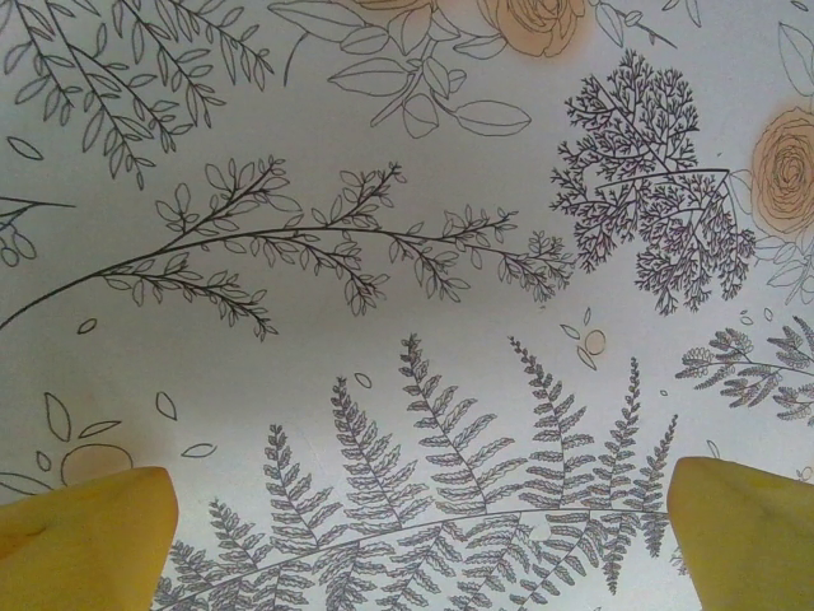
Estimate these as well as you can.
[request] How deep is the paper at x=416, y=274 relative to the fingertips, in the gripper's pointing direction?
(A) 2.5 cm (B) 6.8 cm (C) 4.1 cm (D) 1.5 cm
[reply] (C)
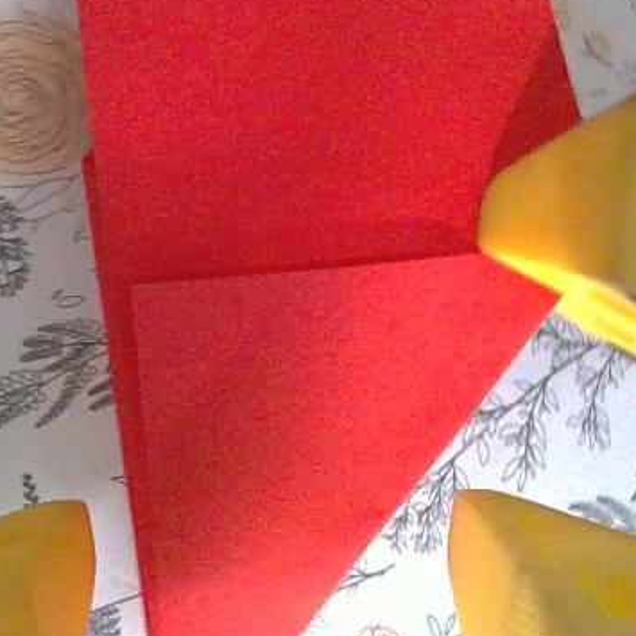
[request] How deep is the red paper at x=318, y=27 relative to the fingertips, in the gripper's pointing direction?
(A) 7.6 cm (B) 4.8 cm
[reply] (A)
